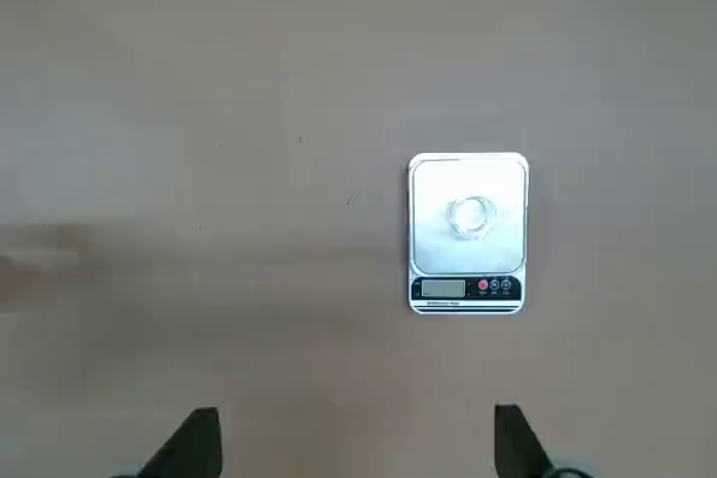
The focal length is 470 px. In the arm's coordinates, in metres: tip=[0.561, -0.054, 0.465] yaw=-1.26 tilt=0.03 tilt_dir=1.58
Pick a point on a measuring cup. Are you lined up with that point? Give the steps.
Measuring cup: at (471, 212)
Spot straight below the gripper: (393, 250)
Offset right in the picture: about 0.096 m
Offset up in the picture: about 0.050 m
Picture right, in the arm's axes = (cos(yaw), sin(yaw)) = (cos(-1.26), sin(-1.26)) = (0.306, -0.952)
Picture up, in the arm's axes = (-sin(yaw), cos(yaw)) = (0.952, 0.306)
Move = offset right * picture right + offset up * picture up = 0.096 * (0.306, -0.952) + 0.050 * (0.952, 0.306) = (0.077, -0.076) m
Target = tip + move = (0.561, -0.054) + (0.077, -0.076) = (0.638, -0.130) m
Distance to move = sqrt(0.077^2 + (-0.076)^2) = 0.108 m
Lined up (within 0.02 m)? 0.108 >= 0.02, so no
